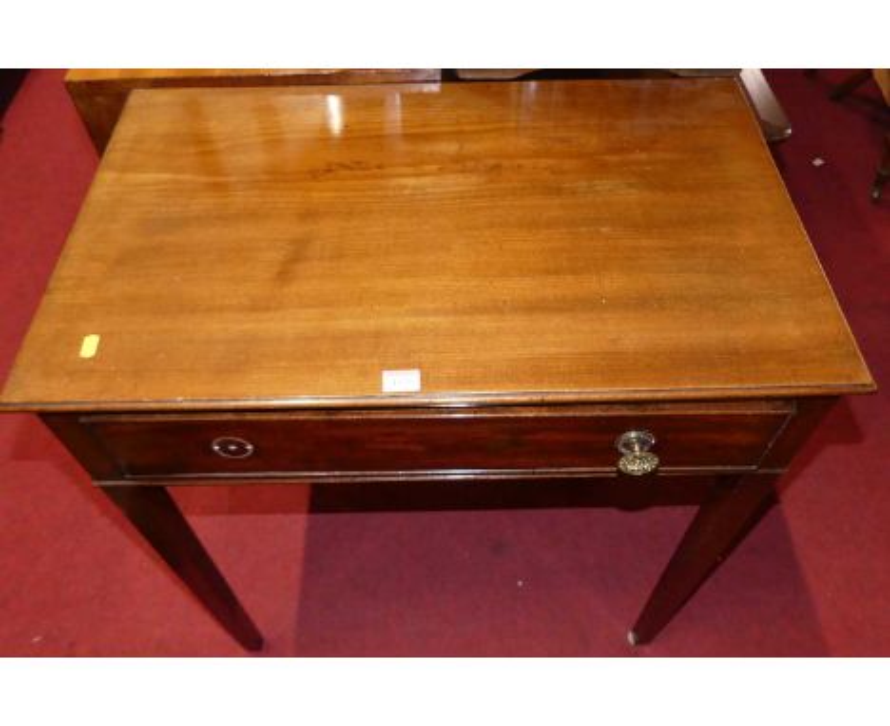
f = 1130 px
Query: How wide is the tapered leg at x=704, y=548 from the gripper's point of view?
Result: Approximately 0.05 m.
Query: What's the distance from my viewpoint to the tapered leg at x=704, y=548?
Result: Approximately 1.27 m.
